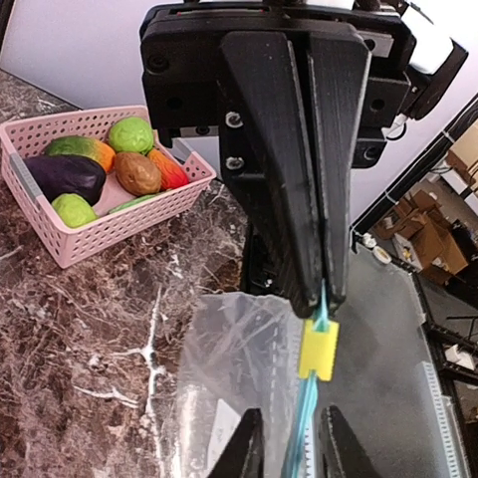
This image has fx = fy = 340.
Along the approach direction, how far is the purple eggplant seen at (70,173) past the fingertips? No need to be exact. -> Close to 315mm.
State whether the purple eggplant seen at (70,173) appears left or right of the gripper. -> The answer is left.
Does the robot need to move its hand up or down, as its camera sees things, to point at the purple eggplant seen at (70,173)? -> Up, in the camera frame.
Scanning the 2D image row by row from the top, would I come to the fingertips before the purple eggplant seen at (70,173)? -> No.
